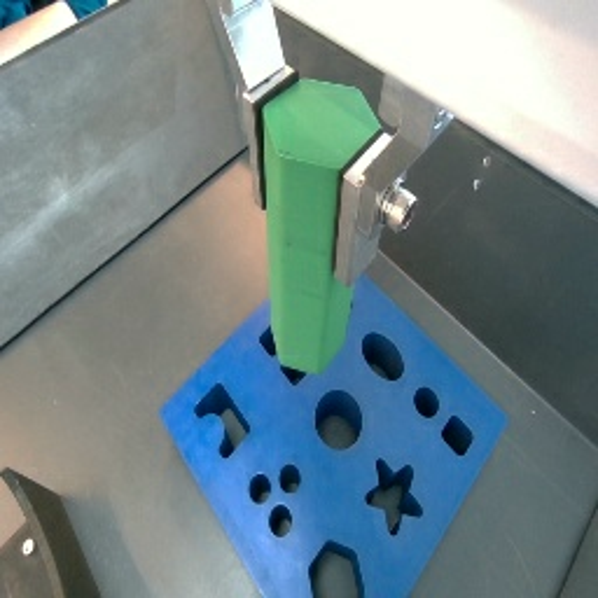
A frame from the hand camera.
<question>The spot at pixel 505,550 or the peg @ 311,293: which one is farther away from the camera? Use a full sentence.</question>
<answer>Of the spot at pixel 505,550 and the peg @ 311,293, the one sitting further away is the spot at pixel 505,550.</answer>
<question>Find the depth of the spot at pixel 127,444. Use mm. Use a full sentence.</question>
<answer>From the lens, the spot at pixel 127,444 is about 390 mm away.</answer>
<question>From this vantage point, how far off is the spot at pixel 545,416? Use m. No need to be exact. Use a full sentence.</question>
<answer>The estimated depth of the spot at pixel 545,416 from the camera is 0.38 m.</answer>
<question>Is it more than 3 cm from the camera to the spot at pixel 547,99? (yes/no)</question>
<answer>Yes.</answer>
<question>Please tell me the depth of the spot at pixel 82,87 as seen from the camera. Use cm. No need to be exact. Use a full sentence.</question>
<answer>The spot at pixel 82,87 has a depth from the camera of 43 cm.</answer>
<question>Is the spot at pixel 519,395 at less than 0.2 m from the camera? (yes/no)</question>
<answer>No.</answer>
